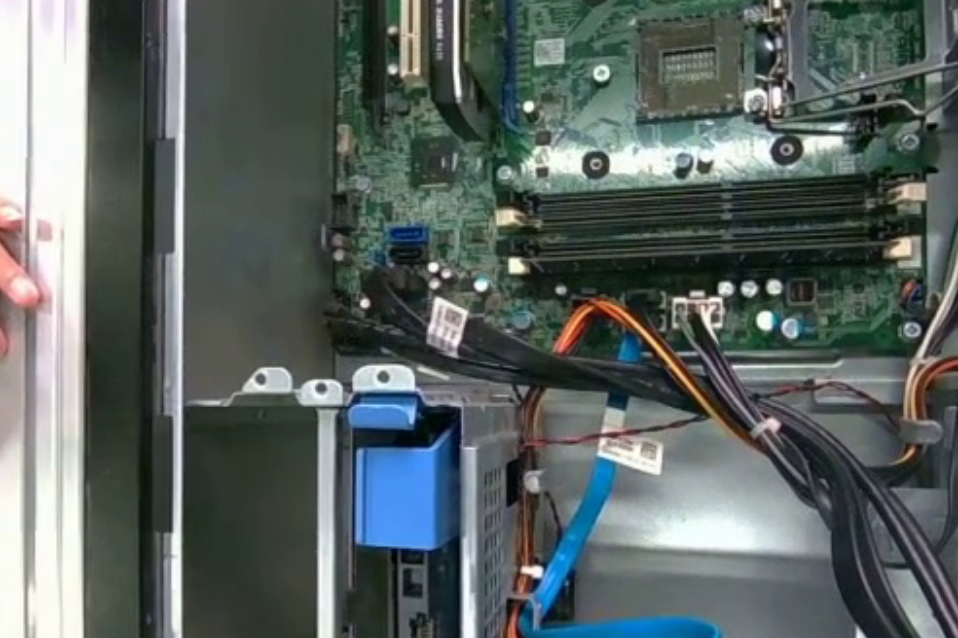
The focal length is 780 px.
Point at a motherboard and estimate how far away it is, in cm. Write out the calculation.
Location: (661, 111)
Endpoints: (337, 122), (925, 131)
Apparent size = √((925 − 337)² + (131 − 122)²) = 588 px
Physical size ≈ 24.7 cm
Depth = focal length × physical size / apparent size = 780 × 24.7 / 588 = 32.8 cm
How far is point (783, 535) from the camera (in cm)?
32.4
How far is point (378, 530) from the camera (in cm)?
20.5
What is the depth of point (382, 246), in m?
0.356
